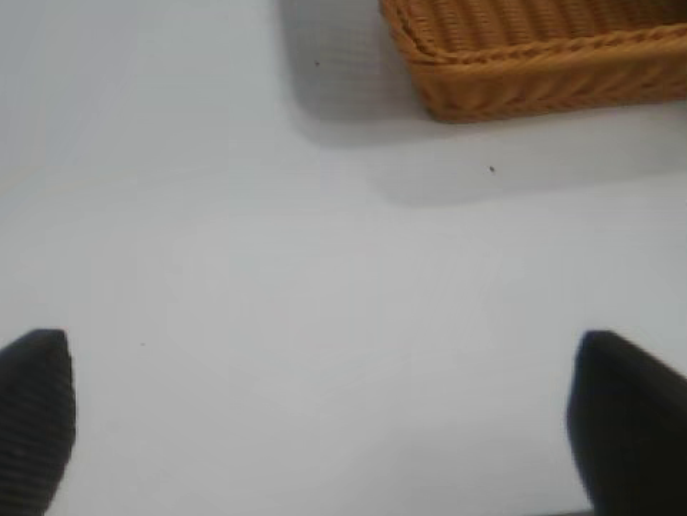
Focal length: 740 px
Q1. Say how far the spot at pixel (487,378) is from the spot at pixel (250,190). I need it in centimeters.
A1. ~16.5 cm.

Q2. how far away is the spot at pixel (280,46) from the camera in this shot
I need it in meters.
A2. ~0.486 m.

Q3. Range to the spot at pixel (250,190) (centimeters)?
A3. ~41.7 cm.

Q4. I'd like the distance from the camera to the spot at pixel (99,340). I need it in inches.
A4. ~14.5 in.

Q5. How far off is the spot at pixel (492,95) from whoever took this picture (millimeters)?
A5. ~412 mm.

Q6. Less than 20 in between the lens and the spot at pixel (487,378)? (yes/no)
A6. Yes.

